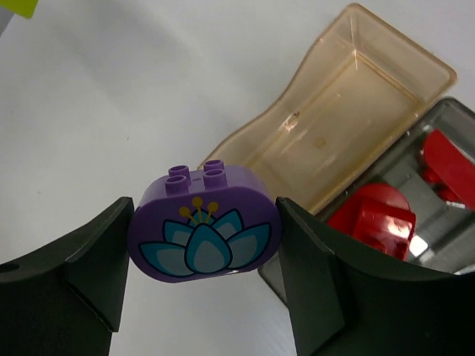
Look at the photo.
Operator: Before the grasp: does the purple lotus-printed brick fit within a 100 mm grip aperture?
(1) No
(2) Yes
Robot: 2
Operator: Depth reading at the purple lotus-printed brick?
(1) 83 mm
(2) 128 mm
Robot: 2
